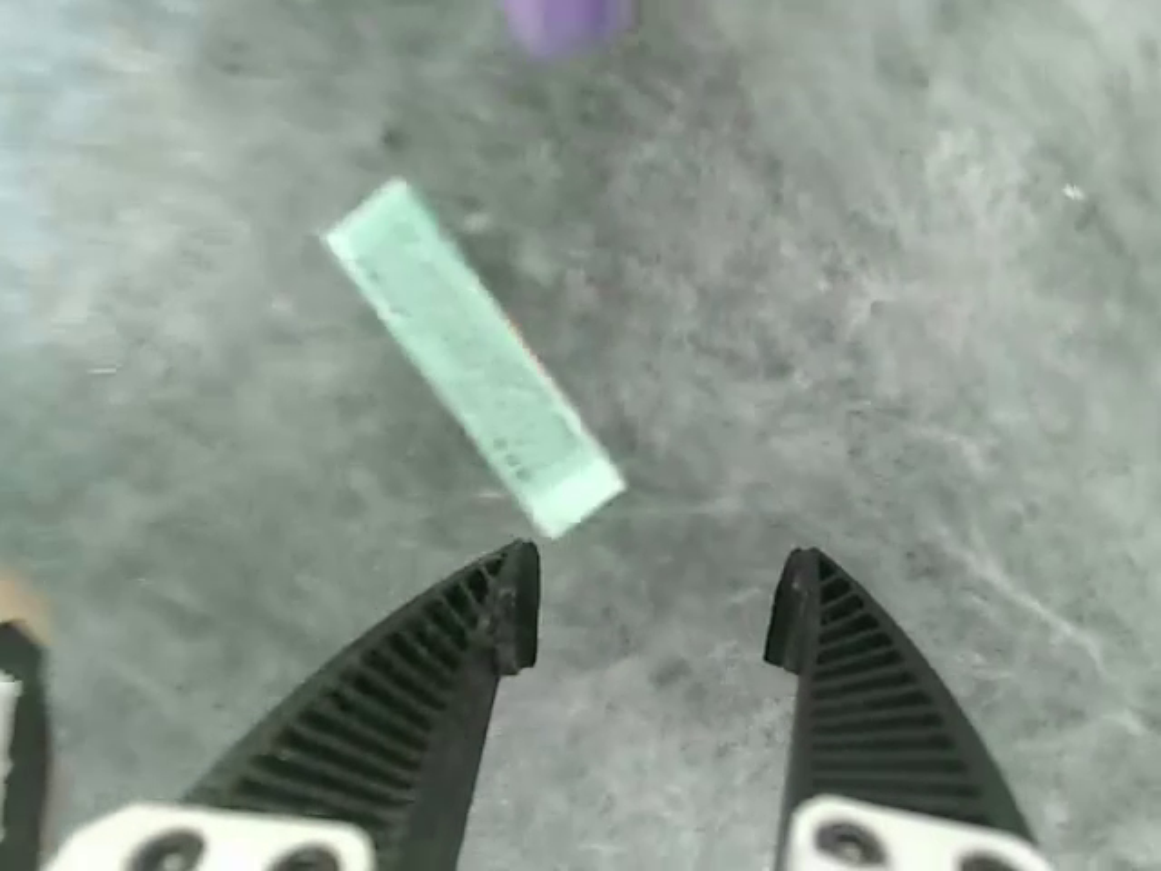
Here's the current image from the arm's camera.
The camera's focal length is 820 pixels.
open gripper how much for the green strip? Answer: Roughly 0.017 m
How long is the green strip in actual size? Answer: Roughly 0.066 m
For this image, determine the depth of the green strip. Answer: Roughly 0.139 m
